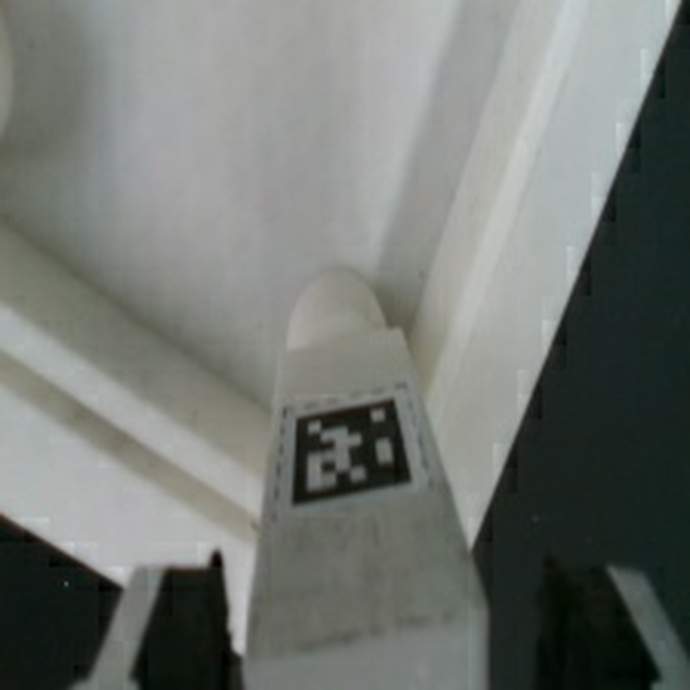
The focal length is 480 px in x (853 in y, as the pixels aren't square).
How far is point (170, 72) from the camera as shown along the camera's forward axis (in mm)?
130

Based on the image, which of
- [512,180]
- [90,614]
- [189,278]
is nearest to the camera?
[512,180]

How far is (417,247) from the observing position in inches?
5.77

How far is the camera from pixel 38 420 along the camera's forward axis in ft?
0.40

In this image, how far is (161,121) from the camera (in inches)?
5.19

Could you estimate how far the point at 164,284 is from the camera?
0.14m

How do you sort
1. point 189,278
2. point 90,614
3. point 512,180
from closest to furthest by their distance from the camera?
point 512,180
point 189,278
point 90,614

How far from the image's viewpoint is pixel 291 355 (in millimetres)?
114

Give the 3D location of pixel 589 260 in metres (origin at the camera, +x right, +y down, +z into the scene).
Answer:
(0.078, -0.014, 0.159)

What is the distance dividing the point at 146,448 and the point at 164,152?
0.04 metres

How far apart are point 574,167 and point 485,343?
32 mm

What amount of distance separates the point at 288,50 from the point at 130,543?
0.280 ft

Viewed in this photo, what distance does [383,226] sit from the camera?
0.474 feet

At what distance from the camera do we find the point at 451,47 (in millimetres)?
136

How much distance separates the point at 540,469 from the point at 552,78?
0.284ft

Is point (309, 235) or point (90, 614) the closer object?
point (309, 235)

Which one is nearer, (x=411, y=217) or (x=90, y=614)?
(x=411, y=217)

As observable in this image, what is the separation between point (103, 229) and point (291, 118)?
55 mm

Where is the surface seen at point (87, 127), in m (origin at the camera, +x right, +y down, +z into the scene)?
(-0.070, -0.032, 0.130)

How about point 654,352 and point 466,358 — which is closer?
point 466,358

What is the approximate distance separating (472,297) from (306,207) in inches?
1.95

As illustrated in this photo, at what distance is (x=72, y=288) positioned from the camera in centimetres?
13.3

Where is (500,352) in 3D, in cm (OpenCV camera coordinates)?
(4.0, 0.2, 12.9)
